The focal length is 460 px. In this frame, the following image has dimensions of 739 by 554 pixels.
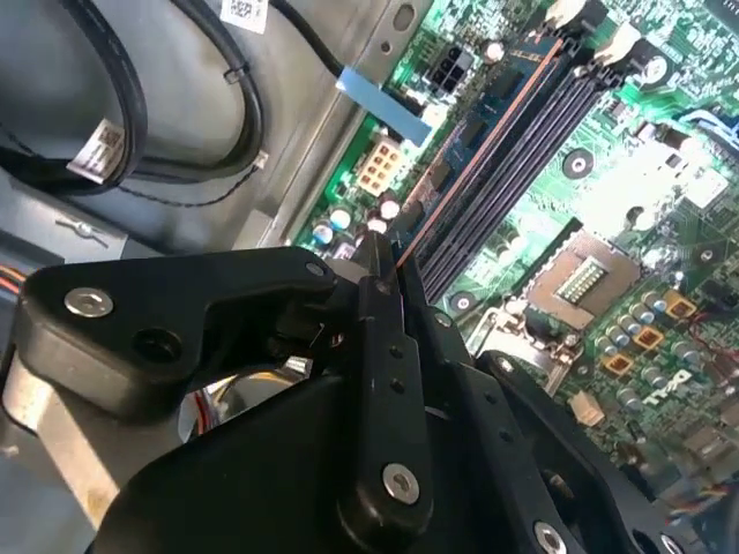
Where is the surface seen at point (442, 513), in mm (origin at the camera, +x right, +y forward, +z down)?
(11, 68, 36)

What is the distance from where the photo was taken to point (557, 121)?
166 millimetres

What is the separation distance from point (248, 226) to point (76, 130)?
0.080 m

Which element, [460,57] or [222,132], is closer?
[460,57]

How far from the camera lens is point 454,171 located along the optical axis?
14.3 centimetres

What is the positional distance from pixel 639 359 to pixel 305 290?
0.196 meters

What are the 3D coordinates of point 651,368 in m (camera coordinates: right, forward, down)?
(0.141, 0.225, 0.046)

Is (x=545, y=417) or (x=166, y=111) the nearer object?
(x=545, y=417)

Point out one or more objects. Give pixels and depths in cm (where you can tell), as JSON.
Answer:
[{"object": "strip", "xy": [489, 141]}, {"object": "white latches", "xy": [619, 45], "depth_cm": 14.2}]

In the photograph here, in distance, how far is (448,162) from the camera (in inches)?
5.98

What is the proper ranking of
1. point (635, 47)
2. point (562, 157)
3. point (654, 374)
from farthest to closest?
point (654, 374), point (562, 157), point (635, 47)

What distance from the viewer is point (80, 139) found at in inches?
7.41

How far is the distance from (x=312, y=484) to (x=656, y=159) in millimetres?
181

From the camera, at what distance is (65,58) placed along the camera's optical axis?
0.174 meters

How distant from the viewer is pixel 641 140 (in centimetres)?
17.3

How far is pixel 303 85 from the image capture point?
180mm

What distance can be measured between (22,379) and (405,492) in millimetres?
58

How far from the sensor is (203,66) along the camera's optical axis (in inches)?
6.98
